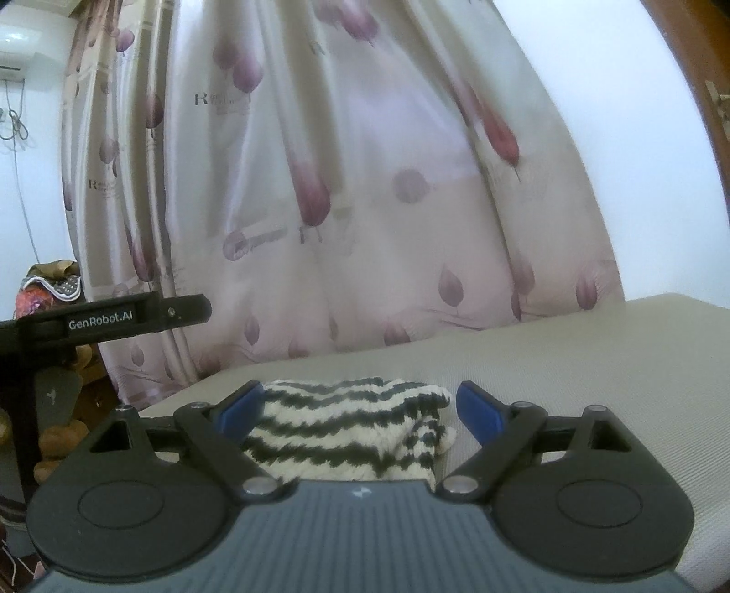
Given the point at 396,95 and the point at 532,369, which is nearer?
the point at 532,369

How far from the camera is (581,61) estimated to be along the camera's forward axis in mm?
495

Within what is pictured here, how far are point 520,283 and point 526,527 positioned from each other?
66.8cm

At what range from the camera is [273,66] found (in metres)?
0.654

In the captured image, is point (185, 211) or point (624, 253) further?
point (185, 211)

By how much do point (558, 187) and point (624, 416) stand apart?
52.3cm

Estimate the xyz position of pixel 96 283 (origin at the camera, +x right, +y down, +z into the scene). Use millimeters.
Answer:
(-941, -70, 957)

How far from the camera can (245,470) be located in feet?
0.198

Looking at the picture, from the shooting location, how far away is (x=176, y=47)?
74.2cm

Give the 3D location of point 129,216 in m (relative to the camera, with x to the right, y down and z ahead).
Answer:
(-0.709, -0.271, 0.855)

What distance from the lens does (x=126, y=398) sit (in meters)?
0.968

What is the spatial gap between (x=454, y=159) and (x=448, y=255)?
0.677ft

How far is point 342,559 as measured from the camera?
0.039 metres

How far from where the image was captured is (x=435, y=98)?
61.7 cm

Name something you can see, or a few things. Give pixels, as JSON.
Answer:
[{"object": "garment", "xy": [346, 429]}]

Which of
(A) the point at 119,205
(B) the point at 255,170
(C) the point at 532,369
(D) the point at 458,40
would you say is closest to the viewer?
(C) the point at 532,369

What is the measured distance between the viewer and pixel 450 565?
0.122 ft

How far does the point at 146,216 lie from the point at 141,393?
0.609 meters
